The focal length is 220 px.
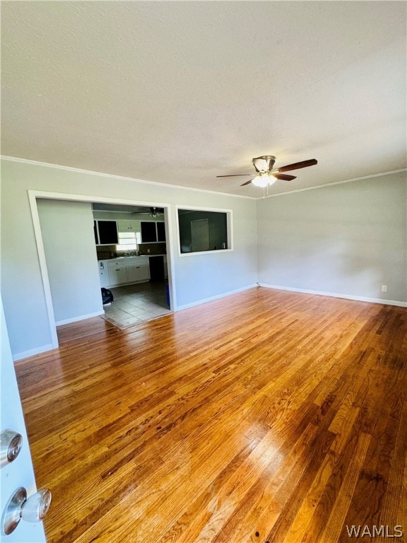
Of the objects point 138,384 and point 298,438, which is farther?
point 138,384

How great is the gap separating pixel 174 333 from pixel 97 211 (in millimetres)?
4810

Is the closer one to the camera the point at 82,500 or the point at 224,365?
the point at 82,500

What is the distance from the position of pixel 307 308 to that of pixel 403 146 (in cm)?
275

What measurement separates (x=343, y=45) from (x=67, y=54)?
60.7 inches

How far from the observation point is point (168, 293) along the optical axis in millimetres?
4527

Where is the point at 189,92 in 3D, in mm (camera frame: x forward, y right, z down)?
(1549, -98, -1274)

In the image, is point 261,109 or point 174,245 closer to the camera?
point 261,109

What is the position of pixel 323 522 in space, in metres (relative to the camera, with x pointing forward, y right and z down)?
(1.11, 0.61, 1.28)

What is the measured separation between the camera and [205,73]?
54.2 inches

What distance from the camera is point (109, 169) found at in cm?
309

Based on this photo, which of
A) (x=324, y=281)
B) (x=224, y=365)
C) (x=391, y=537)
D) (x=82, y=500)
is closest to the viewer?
(x=391, y=537)

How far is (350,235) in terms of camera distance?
4.48 meters

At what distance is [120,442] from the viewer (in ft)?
5.24

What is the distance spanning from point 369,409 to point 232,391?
113cm

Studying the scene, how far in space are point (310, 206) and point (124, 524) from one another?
5517 millimetres

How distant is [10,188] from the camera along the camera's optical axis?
2.59 m

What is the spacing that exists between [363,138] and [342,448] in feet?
9.70

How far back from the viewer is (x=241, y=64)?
4.33ft

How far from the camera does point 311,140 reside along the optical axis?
2.41 m

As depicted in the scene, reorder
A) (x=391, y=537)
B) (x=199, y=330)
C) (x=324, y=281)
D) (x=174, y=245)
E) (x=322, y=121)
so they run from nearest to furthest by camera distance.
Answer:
1. (x=391, y=537)
2. (x=322, y=121)
3. (x=199, y=330)
4. (x=174, y=245)
5. (x=324, y=281)

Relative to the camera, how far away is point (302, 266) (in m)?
5.25

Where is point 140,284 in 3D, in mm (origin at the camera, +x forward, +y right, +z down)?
(6746, -1959, 405)
